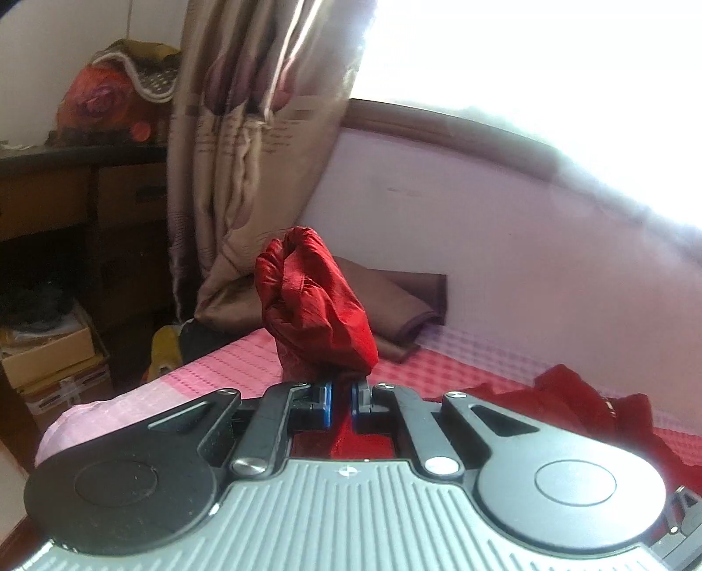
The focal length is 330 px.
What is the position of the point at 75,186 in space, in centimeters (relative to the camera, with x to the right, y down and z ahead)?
(-60.8, -23.1, 51.7)

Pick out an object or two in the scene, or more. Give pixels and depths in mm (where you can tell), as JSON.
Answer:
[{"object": "jacket", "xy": [313, 312]}, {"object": "brown cloth", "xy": [394, 308], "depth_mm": 518}, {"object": "pink checked bed sheet", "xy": [438, 365], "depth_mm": 478}, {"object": "brown curtain", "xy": [259, 154], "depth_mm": 561}, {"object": "pale wall", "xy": [526, 264], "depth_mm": 524}]

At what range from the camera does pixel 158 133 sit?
2.205ft

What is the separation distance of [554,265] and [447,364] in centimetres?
26.8

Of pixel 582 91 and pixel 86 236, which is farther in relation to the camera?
pixel 86 236

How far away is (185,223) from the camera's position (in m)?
0.696

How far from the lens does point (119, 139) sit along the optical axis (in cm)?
61.4

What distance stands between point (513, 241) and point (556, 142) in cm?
20.5

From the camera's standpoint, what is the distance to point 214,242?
632mm

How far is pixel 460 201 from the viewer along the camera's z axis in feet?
1.831

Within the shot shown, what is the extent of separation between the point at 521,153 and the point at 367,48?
0.408 meters

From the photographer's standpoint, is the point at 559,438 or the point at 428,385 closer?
the point at 559,438

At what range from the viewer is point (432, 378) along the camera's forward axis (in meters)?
0.445

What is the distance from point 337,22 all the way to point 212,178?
16.17 inches

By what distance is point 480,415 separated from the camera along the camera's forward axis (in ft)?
0.261

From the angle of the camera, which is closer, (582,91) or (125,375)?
(582,91)

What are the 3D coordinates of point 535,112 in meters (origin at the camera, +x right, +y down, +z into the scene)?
(0.367, -0.341, 0.487)

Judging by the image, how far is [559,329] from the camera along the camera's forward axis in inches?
20.20
